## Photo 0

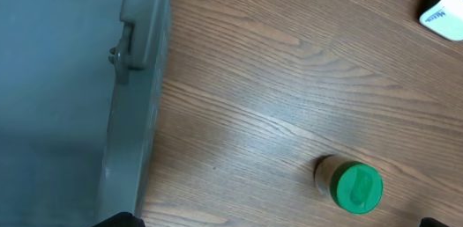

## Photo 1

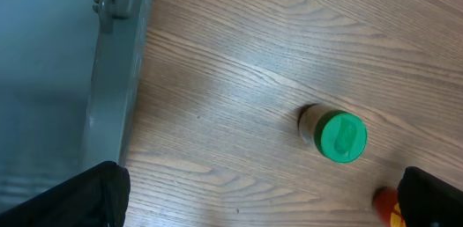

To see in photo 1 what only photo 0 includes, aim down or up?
up
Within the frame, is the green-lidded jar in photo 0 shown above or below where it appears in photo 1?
below
